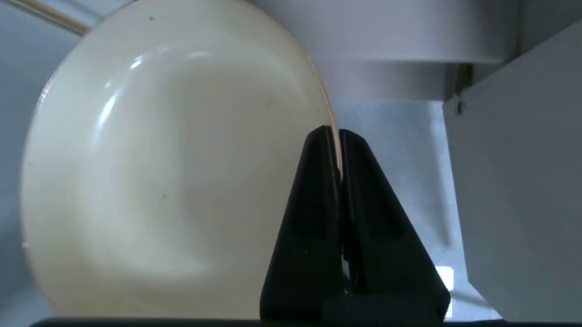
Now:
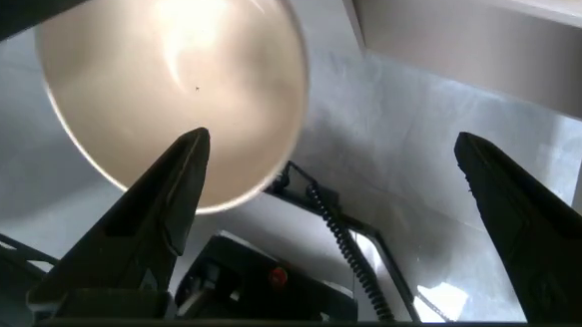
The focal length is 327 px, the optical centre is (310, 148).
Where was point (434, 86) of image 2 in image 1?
[335, 104]
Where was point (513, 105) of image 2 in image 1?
[396, 104]
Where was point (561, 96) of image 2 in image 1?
[415, 89]
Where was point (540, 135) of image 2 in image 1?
[420, 117]
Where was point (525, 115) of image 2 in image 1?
[405, 106]
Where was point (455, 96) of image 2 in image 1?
[352, 107]
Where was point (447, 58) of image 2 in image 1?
[331, 85]
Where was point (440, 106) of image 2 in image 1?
[344, 118]
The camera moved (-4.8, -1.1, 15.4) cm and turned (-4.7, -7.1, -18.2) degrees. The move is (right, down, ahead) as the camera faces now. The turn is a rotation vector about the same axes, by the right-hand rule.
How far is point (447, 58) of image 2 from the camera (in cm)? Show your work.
Same point in image 1: (331, 85)
Lens distortion: small
Corrected for the turn = (331, 85) rotated by (4.7, 7.1, 18.2) degrees = (396, 72)
Disparity in x = 396 - 447 = -51 px
Pixels from centre = 396 - 310 = 86 px
Depth = (focal length · move right - pixels from centre · move ahead) / disparity = (327 · (-4.8) - 86 · 15.4) / (-51) = (-1569.6 - 1324.4) / (-51) = -2894 / (-51) = 56.7 cm
